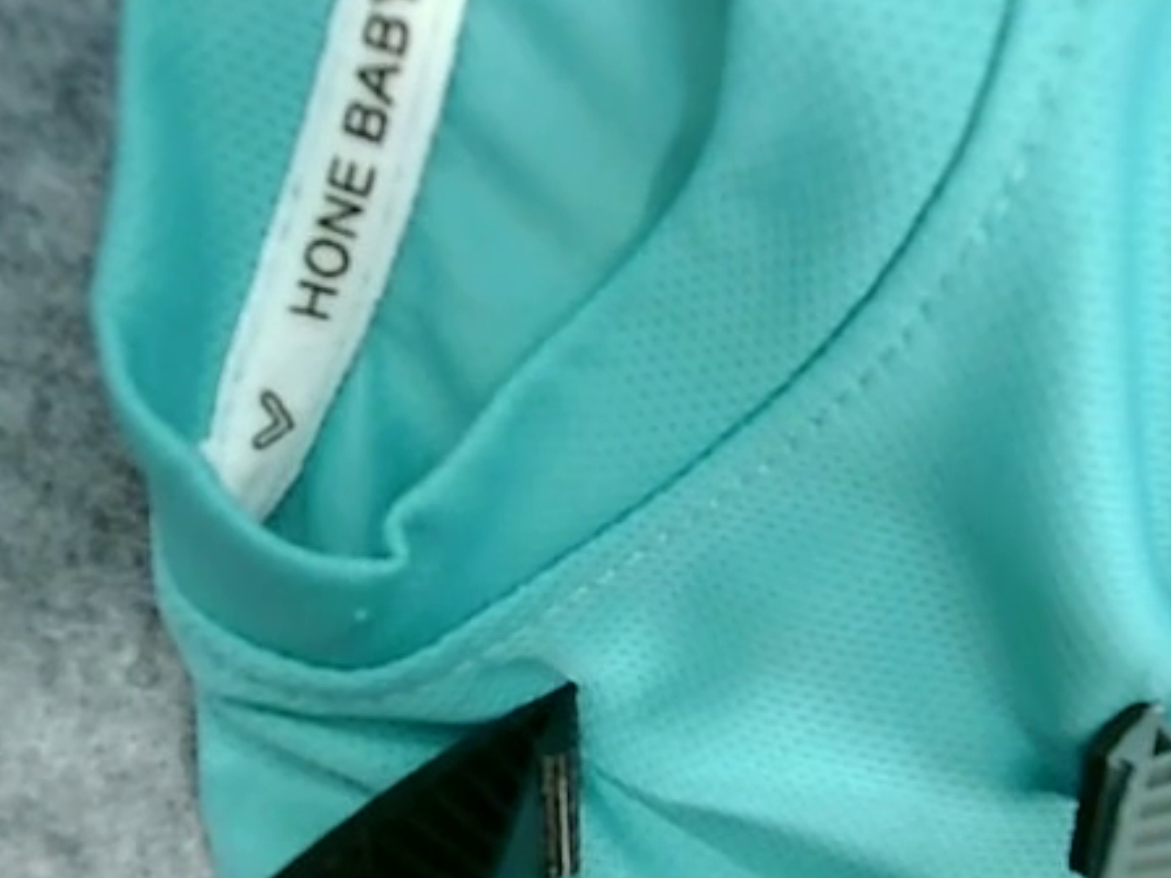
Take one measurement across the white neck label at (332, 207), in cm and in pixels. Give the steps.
Physical size: about 1.1 cm
Endpoints: (282, 193), (405, 228)
Size in the image = sqrt((405 - 282)^2 + (228 - 193)^2) = 128 px
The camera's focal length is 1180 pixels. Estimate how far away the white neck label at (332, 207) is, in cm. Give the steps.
Distance = focal length * physical size / size in the image = 1180 * 1.1 / 128 = 10.1 cm
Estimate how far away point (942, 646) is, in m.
0.116
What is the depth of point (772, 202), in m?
0.099
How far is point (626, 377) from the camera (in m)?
0.107
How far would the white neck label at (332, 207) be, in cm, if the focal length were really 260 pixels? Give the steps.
Distance = focal length * physical size / size in the image = 260 * 1.1 / 128 = 2.2 cm
